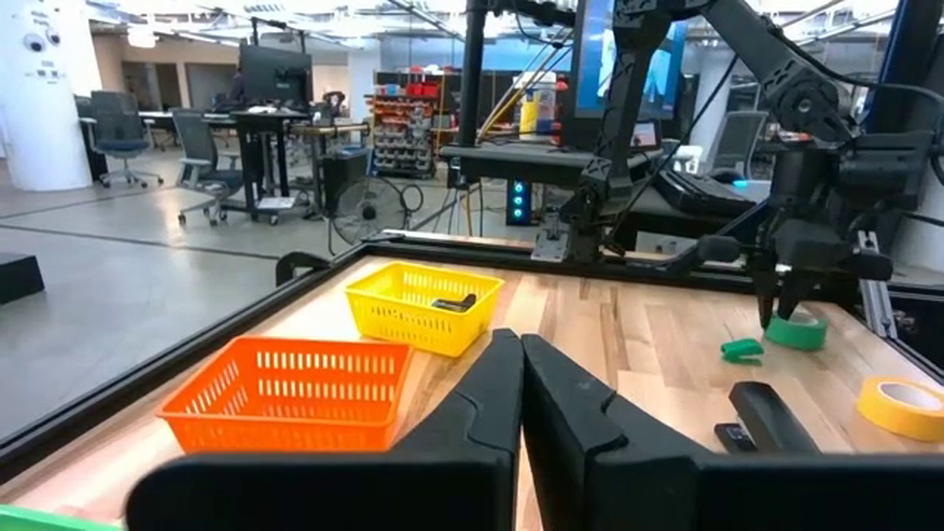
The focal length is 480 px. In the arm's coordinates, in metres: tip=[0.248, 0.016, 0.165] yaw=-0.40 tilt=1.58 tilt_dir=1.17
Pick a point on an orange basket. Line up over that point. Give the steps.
Orange basket: at (288, 390)
Where the gripper would land: below the image
Gap right in the image: about -0.172 m
Gap up in the image: about 0.262 m
Image right, in the arm's axes = (cos(yaw), sin(yaw)) = (cos(-0.40), sin(-0.40)) = (0.921, -0.389)
Image up, in the arm's axes = (-sin(yaw), cos(yaw)) = (0.389, 0.921)
Move = gap right * image right + gap up * image up = -0.172 * (0.921, -0.389) + 0.262 * (0.389, 0.921) = (-0.056, 0.308) m
Target = tip + move = (0.248, 0.016) + (-0.056, 0.308) = (0.192, 0.324) m
Length of the move = sqrt((-0.056)^2 + 0.308^2) = 0.313 m
Lined up already (within 0.02 m)? 0.313 >= 0.02, so no
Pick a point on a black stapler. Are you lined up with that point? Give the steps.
Black stapler: at (770, 418)
Where the gripper would land: below the image
Gap right in the image: about 0.210 m
Gap up in the image: about 0.197 m
Image right, in the arm's axes = (cos(yaw), sin(yaw)) = (cos(-0.40), sin(-0.40)) = (0.921, -0.389)
Image up, in the arm's axes = (-sin(yaw), cos(yaw)) = (0.389, 0.921)
Move = gap right * image right + gap up * image up = 0.210 * (0.921, -0.389) + 0.197 * (0.389, 0.921) = (0.270, 0.100) m
Target = tip + move = (0.248, 0.016) + (0.270, 0.100) = (0.518, 0.116) m
Length of the move = sqrt(0.270^2 + 0.100^2) = 0.288 m
Lined up (within 0.02 m)? 0.288 >= 0.02, so no
